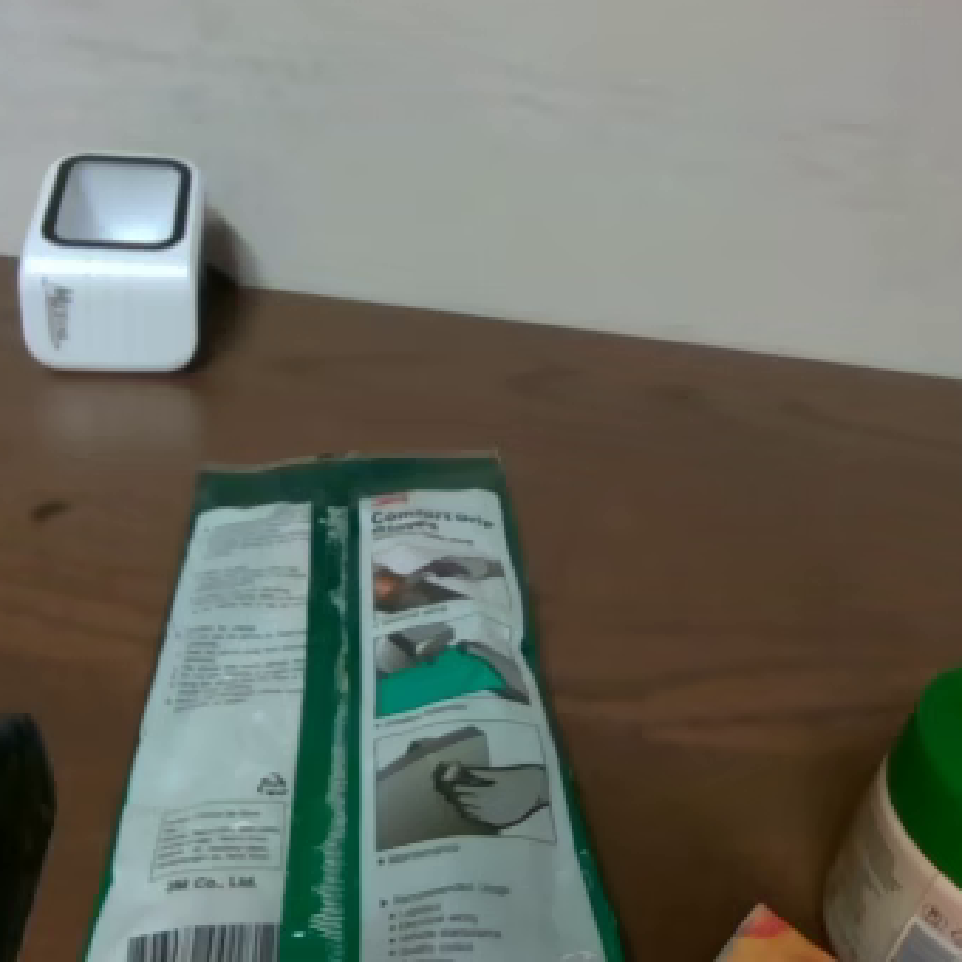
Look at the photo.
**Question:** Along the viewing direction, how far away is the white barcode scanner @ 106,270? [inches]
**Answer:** around 18.6 inches

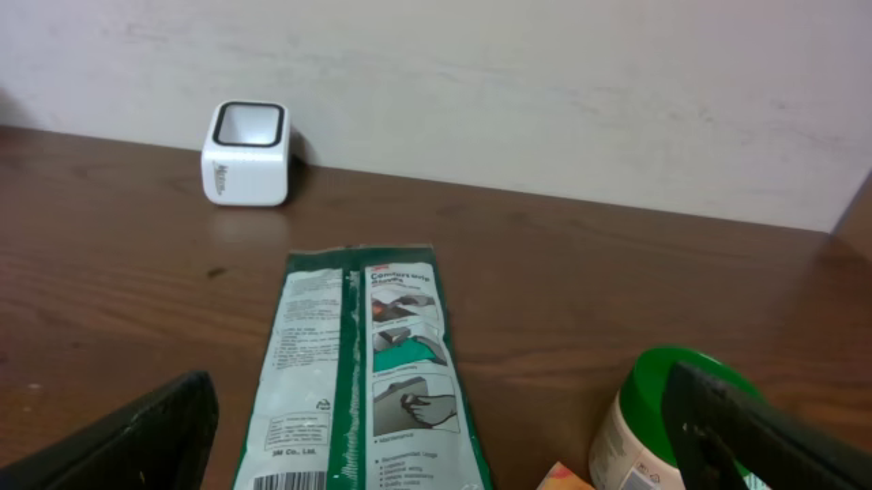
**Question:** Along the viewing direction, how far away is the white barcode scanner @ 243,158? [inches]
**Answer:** around 18.6 inches

